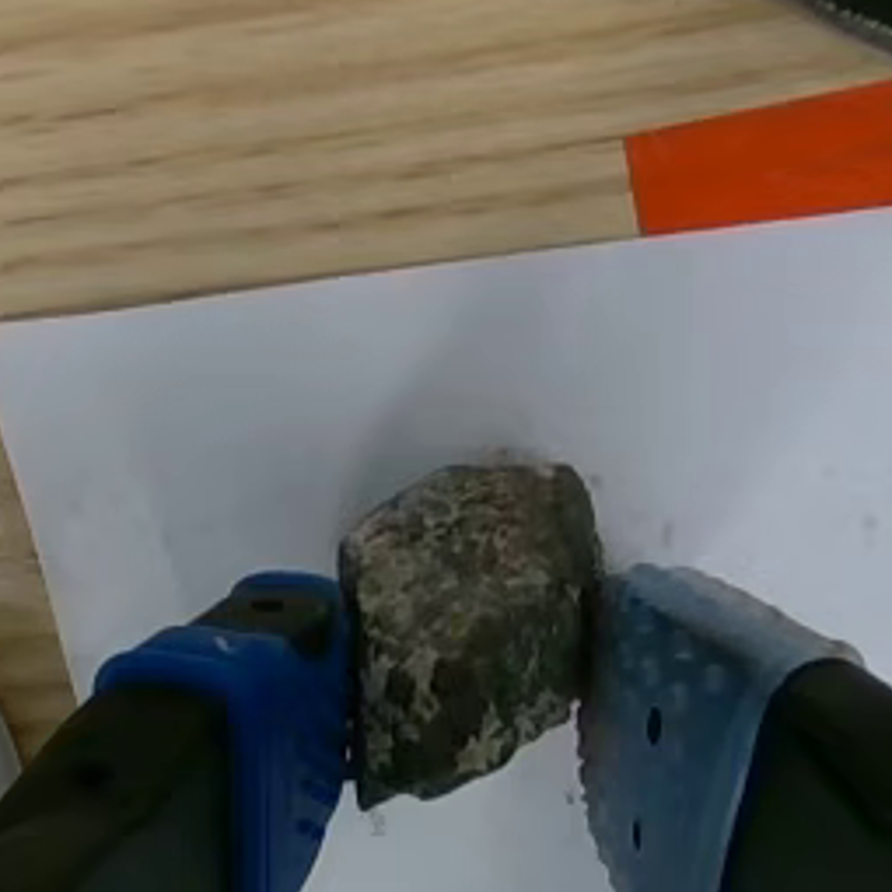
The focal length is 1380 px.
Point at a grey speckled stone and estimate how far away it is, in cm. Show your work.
Pixel: (466, 578)
Edge pixels: (462, 466), (486, 769)
Size in pixels = sqrt((486 - 462)**2 + (769 - 466)**2) = 304 px
Real size ~ 2.8 cm
Distance = focal length * real size / size in pixels = 1380 * 2.8 / 304 = 12.7 cm
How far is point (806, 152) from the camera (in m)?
0.101
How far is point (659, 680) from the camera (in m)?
0.118
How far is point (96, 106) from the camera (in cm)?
10.5
